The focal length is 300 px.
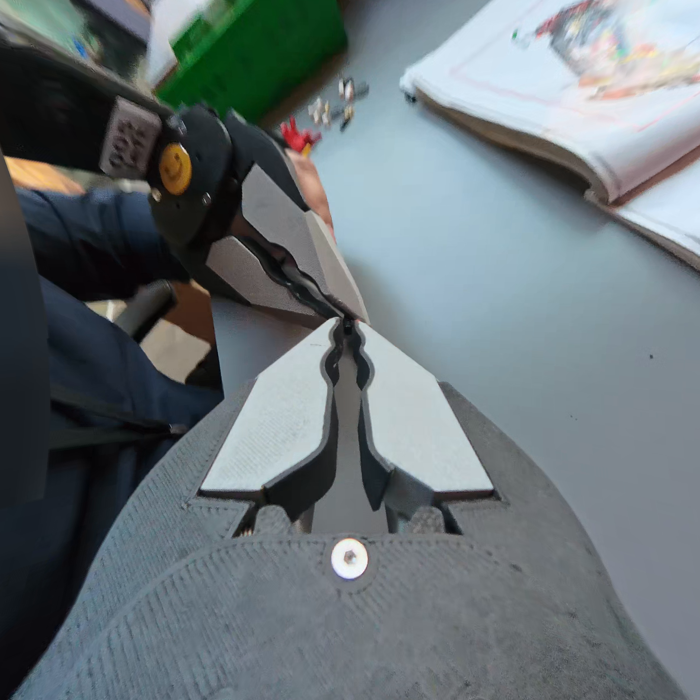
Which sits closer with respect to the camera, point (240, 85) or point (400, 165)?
point (400, 165)

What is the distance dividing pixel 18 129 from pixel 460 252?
0.232 meters

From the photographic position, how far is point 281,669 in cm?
3.8

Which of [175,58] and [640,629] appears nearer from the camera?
[640,629]

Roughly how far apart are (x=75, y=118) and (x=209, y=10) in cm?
59.0

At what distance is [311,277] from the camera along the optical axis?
153 mm

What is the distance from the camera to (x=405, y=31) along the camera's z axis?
36.3cm

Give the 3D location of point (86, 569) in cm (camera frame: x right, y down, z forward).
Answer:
(-19.0, 15.8, 21.4)

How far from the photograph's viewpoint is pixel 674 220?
157mm

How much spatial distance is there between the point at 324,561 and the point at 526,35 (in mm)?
390

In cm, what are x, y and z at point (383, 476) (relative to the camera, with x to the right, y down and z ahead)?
(0.8, 2.9, 6.9)

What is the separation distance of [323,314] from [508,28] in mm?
328

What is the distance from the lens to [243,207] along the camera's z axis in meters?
0.164

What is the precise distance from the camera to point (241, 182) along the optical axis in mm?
163

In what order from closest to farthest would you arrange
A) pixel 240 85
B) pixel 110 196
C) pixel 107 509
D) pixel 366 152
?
pixel 107 509 → pixel 366 152 → pixel 110 196 → pixel 240 85

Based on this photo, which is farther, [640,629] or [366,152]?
[366,152]

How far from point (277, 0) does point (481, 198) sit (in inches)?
15.25

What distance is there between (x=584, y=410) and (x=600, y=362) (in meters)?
0.026

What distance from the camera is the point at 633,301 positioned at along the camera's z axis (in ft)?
0.517

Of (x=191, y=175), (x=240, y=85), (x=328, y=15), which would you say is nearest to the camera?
(x=191, y=175)

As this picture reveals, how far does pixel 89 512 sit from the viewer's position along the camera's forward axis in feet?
0.748

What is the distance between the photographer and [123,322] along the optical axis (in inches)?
18.65

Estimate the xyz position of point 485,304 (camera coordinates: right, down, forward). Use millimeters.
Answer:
(88, -30, 196)
